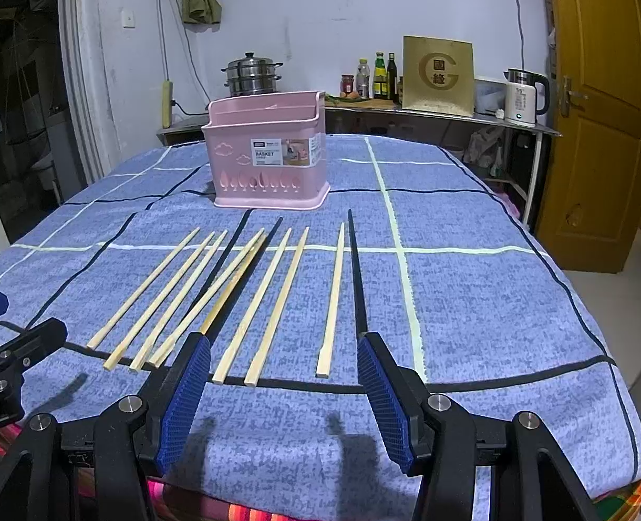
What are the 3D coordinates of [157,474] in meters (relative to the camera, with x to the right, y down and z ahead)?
(-0.036, 0.051, 0.056)

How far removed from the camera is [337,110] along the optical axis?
1.18m

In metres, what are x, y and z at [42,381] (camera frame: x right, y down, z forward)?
(-0.202, 0.092, 0.160)

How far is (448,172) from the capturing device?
1.666 ft

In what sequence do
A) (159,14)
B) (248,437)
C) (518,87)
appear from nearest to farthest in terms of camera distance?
(248,437) < (518,87) < (159,14)

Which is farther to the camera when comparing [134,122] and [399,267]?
[134,122]

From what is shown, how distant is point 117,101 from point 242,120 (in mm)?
1094

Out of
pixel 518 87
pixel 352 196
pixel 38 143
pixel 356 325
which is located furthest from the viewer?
pixel 38 143

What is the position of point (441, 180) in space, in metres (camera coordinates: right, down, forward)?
(0.192, -0.124, 0.473)

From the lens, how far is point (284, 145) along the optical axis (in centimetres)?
35.6

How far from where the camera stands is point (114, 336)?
0.21 meters

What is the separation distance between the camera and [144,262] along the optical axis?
301 mm

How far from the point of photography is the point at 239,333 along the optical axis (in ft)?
0.71

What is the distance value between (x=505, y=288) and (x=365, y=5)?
169.4 centimetres

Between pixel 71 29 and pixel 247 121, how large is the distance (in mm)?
1276

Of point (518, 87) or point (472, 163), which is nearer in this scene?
point (518, 87)

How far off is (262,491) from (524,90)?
57.44 inches

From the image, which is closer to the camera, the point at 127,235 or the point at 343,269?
the point at 343,269

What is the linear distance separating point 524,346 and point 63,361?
34.1 cm

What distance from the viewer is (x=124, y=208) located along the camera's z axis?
419 mm

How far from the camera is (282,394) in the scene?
0.576 feet

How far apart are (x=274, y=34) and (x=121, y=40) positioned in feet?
2.71

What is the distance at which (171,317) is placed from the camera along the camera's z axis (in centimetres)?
23.1
